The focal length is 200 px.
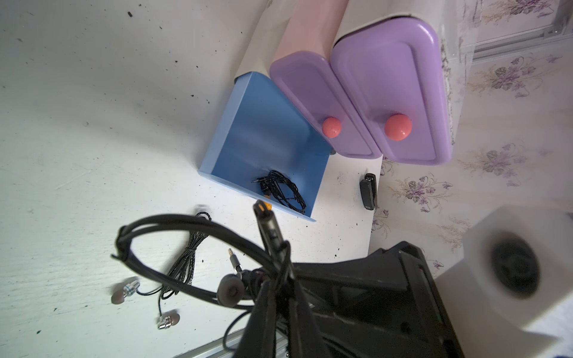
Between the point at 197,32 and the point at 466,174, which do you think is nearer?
the point at 197,32

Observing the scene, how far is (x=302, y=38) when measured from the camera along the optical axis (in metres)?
0.185

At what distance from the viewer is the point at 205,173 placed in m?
0.229

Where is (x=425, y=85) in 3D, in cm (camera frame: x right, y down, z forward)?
(10.9, -6.5, 15.4)

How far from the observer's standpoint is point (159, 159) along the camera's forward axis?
222 mm

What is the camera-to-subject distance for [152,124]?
215mm

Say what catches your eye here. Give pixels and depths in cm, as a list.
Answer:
- blue drawer (260, 132): 30.8 cm
- pink knob (398, 127): 19.4 cm

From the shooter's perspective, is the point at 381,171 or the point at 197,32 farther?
the point at 381,171

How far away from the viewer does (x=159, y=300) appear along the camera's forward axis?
0.234 metres

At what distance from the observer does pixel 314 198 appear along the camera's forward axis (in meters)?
0.350

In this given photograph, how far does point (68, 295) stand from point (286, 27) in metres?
0.327

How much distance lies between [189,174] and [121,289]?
12.7cm

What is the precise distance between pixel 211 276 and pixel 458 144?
786 millimetres

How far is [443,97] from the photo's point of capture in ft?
0.532

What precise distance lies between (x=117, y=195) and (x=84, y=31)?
0.138 metres

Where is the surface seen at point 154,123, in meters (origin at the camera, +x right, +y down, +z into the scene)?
(-0.138, -0.053, 0.216)

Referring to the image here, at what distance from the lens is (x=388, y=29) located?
13.0 centimetres

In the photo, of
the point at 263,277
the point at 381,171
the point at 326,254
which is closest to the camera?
the point at 263,277
